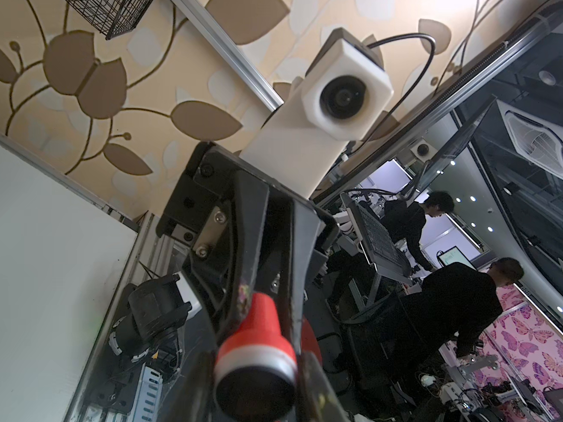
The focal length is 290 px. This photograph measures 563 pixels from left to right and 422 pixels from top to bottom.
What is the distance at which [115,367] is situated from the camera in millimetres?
426

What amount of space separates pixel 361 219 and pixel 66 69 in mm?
676

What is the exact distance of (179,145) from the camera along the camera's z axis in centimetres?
62.7

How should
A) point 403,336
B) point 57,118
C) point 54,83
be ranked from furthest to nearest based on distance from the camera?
point 403,336
point 57,118
point 54,83

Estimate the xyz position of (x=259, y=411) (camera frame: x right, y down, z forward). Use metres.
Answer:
(-0.007, 0.056, 0.086)

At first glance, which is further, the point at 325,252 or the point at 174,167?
the point at 174,167

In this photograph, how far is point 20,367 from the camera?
34.2cm

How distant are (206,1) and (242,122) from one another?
0.215m

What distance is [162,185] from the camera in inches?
26.55

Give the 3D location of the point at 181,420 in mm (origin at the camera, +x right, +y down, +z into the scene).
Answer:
(-23, 45, 65)

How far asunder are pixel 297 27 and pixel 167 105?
293 millimetres

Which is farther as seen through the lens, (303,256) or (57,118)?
(57,118)

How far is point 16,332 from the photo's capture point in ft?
1.169

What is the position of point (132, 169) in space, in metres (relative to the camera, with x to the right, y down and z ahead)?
(-0.351, -0.092, 0.640)

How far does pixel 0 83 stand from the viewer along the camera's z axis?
1.647 feet

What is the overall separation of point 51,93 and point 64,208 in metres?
0.219

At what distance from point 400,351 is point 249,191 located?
2459mm

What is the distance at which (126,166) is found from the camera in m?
0.635

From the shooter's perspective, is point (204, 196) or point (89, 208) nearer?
point (204, 196)

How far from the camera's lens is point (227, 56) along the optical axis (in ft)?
1.683

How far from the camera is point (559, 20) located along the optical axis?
563 mm

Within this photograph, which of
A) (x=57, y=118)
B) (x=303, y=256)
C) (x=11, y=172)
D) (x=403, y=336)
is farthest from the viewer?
(x=403, y=336)

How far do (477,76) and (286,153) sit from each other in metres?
0.624
